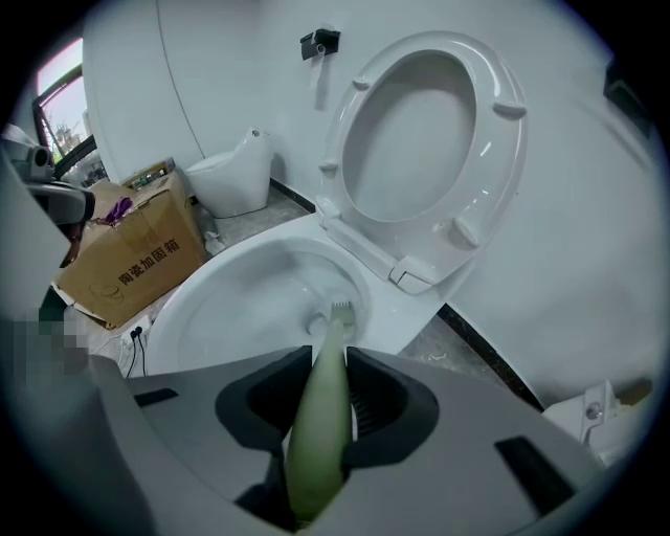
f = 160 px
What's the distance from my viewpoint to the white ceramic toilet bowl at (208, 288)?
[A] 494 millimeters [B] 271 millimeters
[B] 271 millimeters

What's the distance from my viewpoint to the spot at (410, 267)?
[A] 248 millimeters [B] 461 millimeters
[A] 248 millimeters

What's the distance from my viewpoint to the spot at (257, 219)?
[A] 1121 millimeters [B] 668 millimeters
[A] 1121 millimeters

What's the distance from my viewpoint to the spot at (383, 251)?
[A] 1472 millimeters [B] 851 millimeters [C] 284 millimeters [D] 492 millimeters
[C] 284 millimeters

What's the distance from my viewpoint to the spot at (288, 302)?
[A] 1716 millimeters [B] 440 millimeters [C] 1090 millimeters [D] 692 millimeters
[B] 440 millimeters

